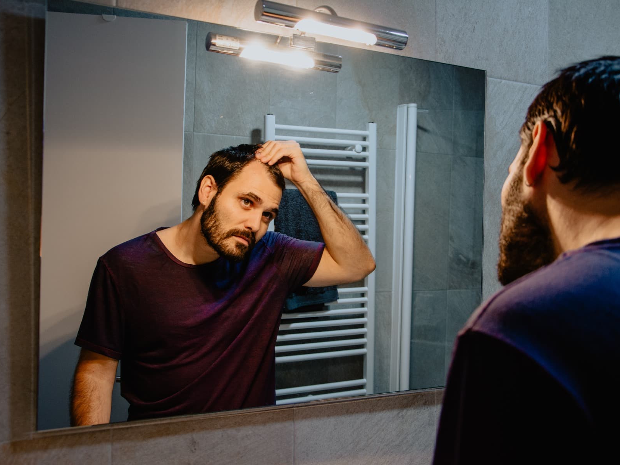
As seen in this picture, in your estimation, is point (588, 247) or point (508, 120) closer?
point (588, 247)

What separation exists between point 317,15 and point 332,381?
902 millimetres

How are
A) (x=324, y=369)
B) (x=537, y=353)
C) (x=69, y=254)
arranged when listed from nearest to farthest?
(x=537, y=353)
(x=69, y=254)
(x=324, y=369)

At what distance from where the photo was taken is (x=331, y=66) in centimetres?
125

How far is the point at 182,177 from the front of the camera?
3.62 ft

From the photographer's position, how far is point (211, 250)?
1.11m

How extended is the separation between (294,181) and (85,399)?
0.66m

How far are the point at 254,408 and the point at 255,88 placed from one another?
76 centimetres

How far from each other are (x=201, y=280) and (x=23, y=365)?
391mm

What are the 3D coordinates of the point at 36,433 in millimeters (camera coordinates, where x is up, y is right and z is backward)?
(-413, -562, -1018)

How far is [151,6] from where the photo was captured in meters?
1.13

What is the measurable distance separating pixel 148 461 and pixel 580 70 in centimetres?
114

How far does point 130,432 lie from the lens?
3.56 ft

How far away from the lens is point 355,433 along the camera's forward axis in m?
1.28

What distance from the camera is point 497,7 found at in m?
1.48

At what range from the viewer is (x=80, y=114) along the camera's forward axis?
104cm

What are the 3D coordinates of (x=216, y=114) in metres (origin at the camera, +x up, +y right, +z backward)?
(0.27, -0.22, -1.13)

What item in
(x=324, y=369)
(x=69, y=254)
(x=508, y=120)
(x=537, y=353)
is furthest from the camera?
(x=508, y=120)

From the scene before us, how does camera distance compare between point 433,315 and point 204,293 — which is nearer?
point 204,293

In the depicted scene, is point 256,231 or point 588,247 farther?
point 256,231

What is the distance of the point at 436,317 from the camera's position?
1.40 metres

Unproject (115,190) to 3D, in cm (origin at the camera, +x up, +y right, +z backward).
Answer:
(9, -42, -106)

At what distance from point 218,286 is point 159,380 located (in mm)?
238
